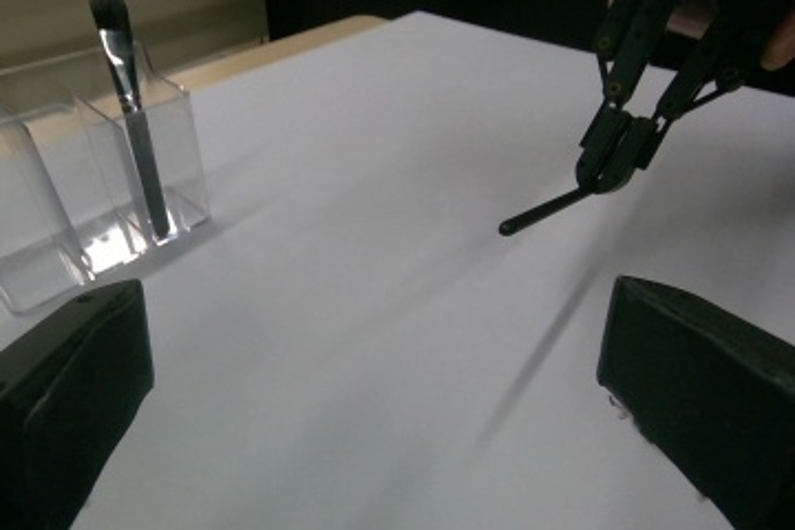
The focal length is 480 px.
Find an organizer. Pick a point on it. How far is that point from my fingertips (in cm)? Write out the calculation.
Where the fingertips would meet: pixel (368, 296), depth: about 11.4 cm
Organizer: pixel (9, 135), depth: about 20.7 cm
Ahead = object depth - fingertip depth = 20.7 - 11.4 = 9.3 cm
Right of the fingertips: about -14.8 cm
Down from the fingertips: about -6.4 cm
Total distance = sqrt(ahead^2 + right^2 + down^2) = sqrt(9.3^2 + (-14.8)^2 + (-6.4)^2) = 18.6 cm
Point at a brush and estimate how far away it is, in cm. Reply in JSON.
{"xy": [126, 87], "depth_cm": 27.1}
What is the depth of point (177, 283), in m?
0.272
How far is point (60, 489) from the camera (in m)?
0.064
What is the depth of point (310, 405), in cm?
21.5
